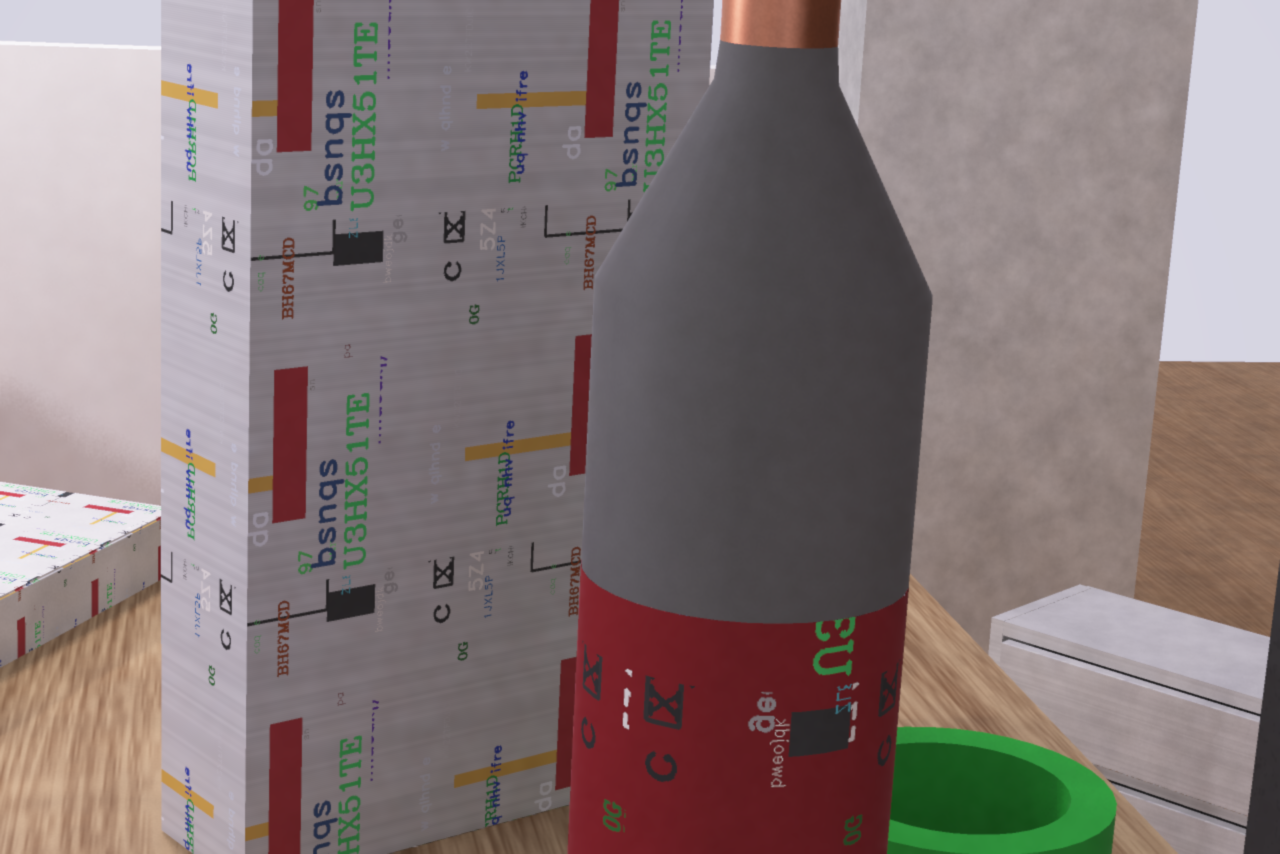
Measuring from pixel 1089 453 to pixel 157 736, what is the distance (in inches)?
104.04

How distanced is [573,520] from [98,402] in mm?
715

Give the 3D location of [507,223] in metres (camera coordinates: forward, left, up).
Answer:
(0.764, 0.044, 0.068)

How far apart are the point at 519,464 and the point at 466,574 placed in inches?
1.65

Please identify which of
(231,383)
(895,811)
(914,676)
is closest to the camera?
(231,383)

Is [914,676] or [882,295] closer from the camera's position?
[882,295]

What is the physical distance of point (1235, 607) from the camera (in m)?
3.951

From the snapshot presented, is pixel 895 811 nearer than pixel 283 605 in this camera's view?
No

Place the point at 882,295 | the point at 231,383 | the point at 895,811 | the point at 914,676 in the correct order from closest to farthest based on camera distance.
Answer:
the point at 882,295
the point at 231,383
the point at 895,811
the point at 914,676

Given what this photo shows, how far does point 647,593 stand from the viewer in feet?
1.906

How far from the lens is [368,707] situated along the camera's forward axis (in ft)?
2.535

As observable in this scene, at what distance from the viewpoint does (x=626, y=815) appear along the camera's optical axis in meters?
0.597

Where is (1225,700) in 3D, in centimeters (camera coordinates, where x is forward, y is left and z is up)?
(198.9, -50.8, -23.7)

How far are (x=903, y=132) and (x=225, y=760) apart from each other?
255.9 centimetres

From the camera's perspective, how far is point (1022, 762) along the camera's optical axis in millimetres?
780

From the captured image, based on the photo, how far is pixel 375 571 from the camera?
762 mm

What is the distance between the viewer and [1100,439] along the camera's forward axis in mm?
3384

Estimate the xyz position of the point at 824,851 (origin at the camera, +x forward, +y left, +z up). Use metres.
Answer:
(0.595, -0.048, -0.110)

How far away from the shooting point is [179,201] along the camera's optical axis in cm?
73.7

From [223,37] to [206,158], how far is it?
40 millimetres

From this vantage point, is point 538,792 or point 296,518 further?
point 538,792

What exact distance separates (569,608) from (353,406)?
125mm

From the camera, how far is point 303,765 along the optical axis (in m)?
0.761
